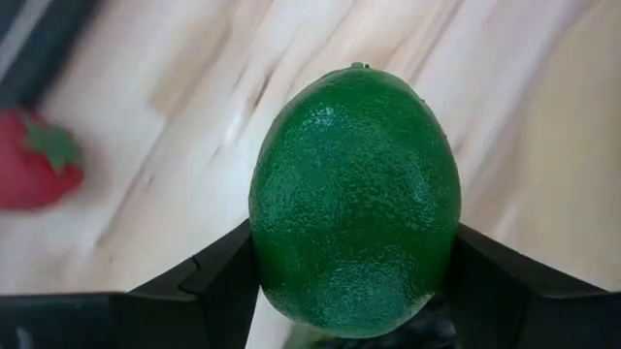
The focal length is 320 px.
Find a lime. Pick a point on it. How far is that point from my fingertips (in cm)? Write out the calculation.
Where the fingertips would meet: pixel (342, 232), depth ≈ 11.0 cm
Lime: pixel (354, 198), depth ≈ 8.0 cm
Forward = object depth - fingertip depth = 8.0 - 11.0 = -3.0 cm
Right of the fingertips ≈ 0.0 cm
Down from the fingertips ≈ -1.4 cm
Distance = √(forward² + right² + down²) = √((-3.0)² + 0.0² + (-1.4)²) = 3.3 cm
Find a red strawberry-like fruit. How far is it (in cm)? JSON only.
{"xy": [36, 174], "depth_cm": 19.1}
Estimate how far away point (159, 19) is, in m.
0.25
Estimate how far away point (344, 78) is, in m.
0.09
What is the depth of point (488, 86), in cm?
24.4
